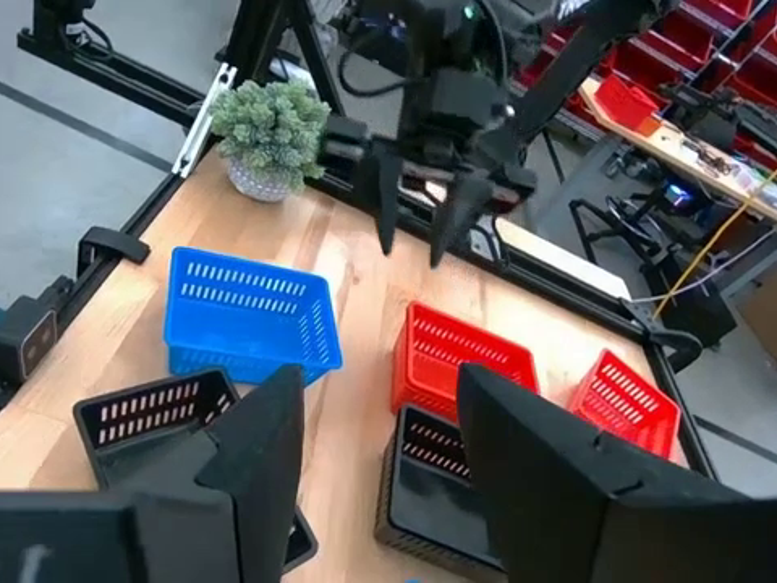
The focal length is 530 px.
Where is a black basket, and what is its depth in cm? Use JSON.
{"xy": [130, 420], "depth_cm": 38.0}
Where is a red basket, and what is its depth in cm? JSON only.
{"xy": [441, 342], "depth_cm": 57.1}
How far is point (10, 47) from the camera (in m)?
2.094
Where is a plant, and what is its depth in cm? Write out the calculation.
Location: (267, 119)
Edge pixels: (268, 178), (271, 82)
Span in the image = √((271 − 268)² + (178 − 82)²) = 96 px
Actual span ≈ 10.5 cm
Distance = focal length × actual span ÷ span in the image = 530 × 10.5 ÷ 96 = 58.0 cm
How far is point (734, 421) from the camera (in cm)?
251.0
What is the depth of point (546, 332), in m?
0.734
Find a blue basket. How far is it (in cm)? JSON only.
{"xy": [250, 314], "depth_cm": 52.9}
